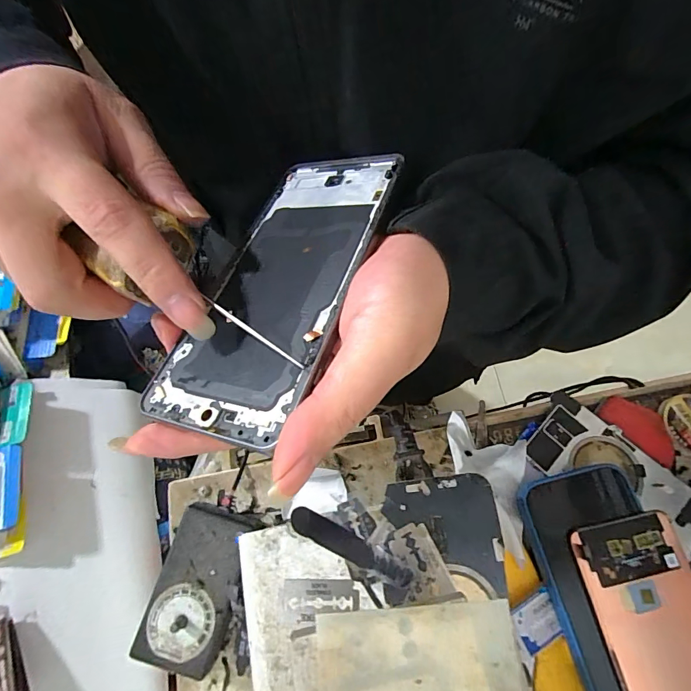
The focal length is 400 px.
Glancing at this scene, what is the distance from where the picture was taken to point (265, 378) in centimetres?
15.5

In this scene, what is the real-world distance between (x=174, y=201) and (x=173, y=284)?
0.047 meters

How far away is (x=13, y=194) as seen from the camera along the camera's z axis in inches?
6.03

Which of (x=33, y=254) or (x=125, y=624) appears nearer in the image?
(x=33, y=254)

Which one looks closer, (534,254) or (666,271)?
(534,254)

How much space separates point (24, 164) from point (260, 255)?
93 millimetres

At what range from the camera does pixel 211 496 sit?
0.301 metres

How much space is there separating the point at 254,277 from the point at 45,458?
72.1 cm

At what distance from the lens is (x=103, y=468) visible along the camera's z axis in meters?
0.746

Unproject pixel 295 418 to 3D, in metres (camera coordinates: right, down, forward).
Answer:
(-0.017, 0.025, 0.135)

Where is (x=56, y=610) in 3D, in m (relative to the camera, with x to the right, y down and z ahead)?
(-0.463, 0.425, 0.652)

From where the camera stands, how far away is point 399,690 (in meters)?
0.154

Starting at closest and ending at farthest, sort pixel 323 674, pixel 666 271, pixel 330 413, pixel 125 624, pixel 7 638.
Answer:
pixel 330 413, pixel 323 674, pixel 666 271, pixel 7 638, pixel 125 624

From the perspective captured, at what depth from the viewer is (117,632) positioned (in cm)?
68.3

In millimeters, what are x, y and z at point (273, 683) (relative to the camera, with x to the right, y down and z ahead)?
(-36, 168, 200)

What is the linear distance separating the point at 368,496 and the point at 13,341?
0.784 m

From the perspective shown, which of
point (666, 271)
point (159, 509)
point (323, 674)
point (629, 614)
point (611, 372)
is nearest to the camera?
point (323, 674)

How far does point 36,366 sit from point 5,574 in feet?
1.139

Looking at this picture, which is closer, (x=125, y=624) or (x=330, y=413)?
(x=330, y=413)

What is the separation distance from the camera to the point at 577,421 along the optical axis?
12.13 inches

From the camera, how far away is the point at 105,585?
27.62 inches

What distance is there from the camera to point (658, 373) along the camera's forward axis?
3.983 ft

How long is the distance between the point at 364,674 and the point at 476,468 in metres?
0.164
